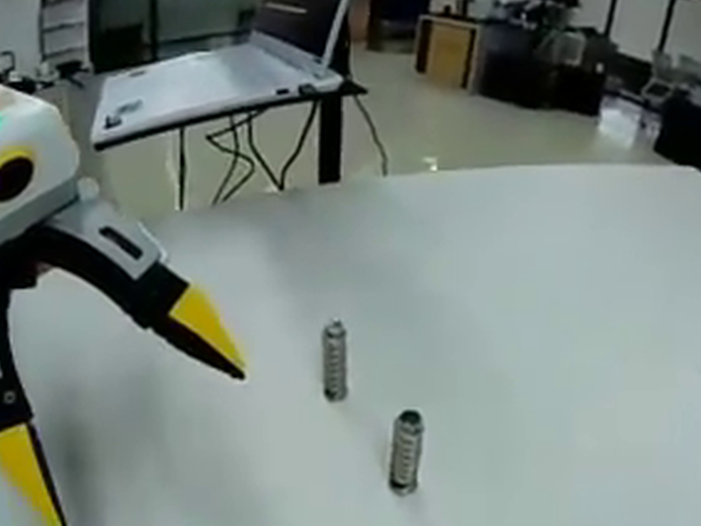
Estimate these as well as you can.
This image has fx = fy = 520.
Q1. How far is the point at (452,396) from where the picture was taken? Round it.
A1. 0.34m.

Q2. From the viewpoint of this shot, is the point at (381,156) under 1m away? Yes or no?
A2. No.

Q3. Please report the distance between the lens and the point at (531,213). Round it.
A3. 0.62m.

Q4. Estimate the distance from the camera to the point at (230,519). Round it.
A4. 0.26m.

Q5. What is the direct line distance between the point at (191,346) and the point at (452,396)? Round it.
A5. 0.19m.

